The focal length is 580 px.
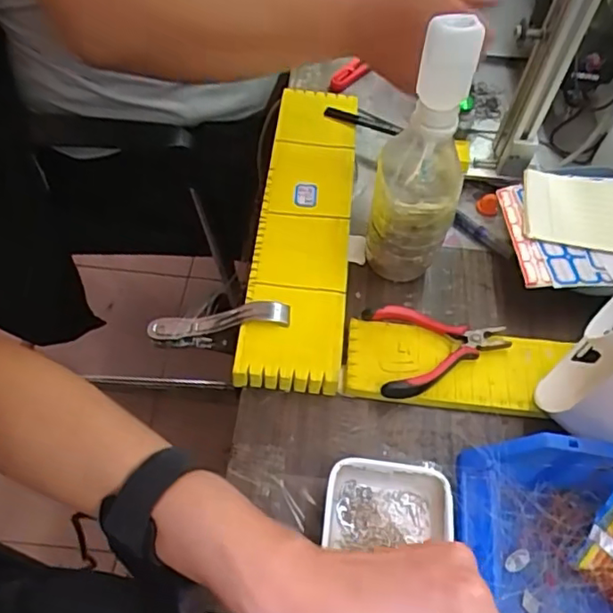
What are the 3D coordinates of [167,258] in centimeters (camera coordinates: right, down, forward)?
(-32.5, -11.1, 136.6)

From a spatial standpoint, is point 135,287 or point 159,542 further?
point 135,287

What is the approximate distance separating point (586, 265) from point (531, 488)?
20.2 cm

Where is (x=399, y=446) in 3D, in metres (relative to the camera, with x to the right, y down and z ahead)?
(0.069, 0.104, 0.426)

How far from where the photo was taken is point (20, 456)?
0.331 m

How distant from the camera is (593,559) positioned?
1.159ft

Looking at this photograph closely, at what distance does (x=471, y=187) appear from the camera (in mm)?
601

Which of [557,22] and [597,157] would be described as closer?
[557,22]

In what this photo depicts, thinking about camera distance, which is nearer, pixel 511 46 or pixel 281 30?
pixel 281 30

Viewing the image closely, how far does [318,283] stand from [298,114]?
0.767 feet

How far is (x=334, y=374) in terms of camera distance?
43.6 cm

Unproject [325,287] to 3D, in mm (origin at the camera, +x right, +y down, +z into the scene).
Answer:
(16, -16, 480)

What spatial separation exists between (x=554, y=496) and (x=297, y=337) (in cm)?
21.3

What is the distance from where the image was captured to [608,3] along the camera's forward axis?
1.949 feet

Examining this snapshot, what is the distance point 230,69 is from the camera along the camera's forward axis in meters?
0.526

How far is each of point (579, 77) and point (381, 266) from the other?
287mm

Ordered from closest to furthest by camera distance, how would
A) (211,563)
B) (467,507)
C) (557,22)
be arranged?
1. (211,563)
2. (467,507)
3. (557,22)

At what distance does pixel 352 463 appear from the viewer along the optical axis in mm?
386

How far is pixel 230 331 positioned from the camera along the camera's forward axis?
0.465m

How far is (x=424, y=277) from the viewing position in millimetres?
522

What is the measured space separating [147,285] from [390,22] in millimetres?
1073

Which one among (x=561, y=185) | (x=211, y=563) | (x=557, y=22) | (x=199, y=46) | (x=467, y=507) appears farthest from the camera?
(x=561, y=185)

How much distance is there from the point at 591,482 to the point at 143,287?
48.33 inches
